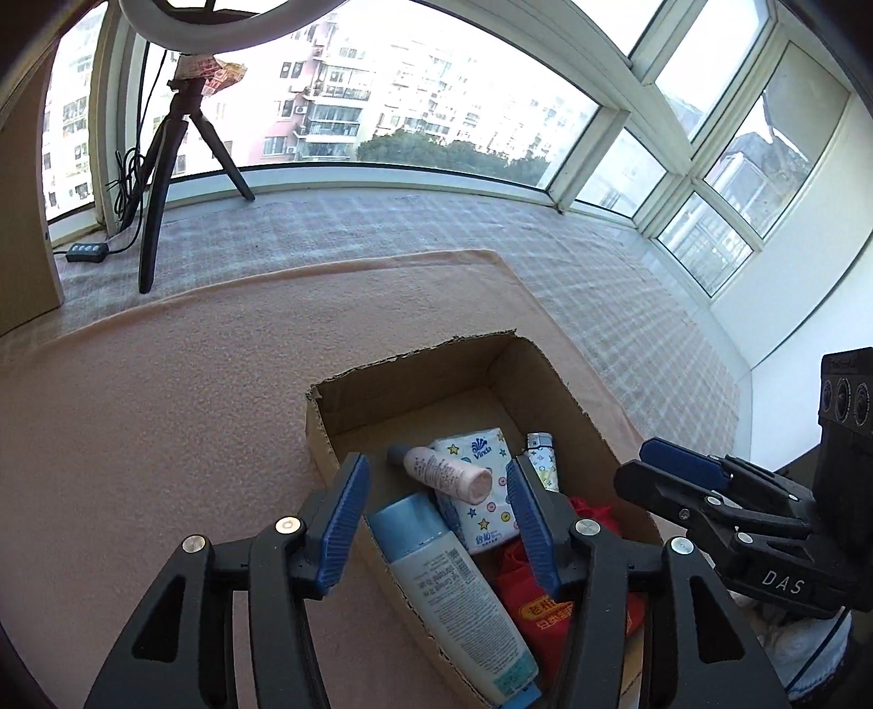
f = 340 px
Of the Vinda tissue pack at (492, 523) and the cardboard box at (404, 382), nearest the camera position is the Vinda tissue pack.
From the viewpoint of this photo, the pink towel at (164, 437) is 167 mm away.
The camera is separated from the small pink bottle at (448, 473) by 181 mm.
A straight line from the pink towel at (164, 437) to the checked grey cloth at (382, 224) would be 350 mm long.
